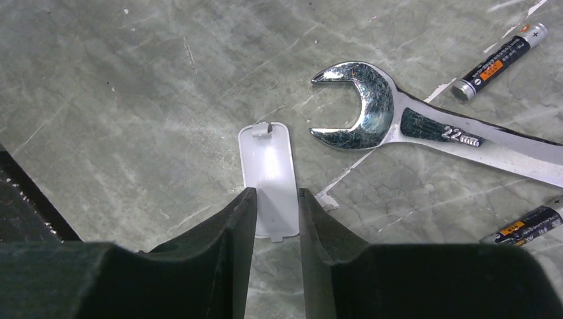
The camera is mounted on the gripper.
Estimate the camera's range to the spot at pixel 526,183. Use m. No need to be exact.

I'd say 0.14 m.

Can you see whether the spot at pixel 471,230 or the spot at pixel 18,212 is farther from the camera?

I think the spot at pixel 18,212.

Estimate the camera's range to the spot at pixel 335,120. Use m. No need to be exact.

The spot at pixel 335,120 sits about 0.15 m away.

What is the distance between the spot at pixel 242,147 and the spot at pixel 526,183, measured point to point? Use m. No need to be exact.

Approximately 0.14 m.

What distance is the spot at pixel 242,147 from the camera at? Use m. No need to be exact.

The spot at pixel 242,147 sits about 0.16 m away.

